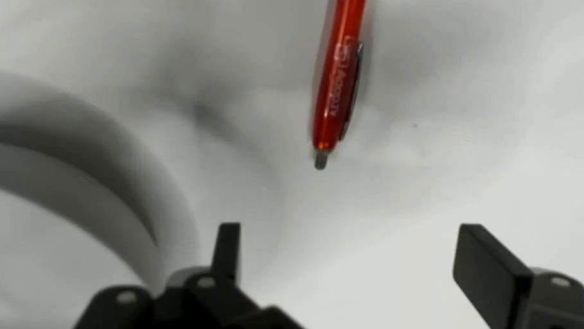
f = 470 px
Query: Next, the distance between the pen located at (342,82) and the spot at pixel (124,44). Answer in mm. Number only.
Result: 93
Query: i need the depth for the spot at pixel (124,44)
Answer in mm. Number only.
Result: 197
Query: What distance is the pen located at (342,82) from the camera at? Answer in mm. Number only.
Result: 201
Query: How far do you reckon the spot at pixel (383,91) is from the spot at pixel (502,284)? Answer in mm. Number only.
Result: 105
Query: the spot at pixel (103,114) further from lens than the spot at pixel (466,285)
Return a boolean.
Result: True
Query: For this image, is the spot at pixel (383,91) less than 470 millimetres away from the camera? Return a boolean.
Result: True
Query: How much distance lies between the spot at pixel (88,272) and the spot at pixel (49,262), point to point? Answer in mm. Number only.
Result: 22
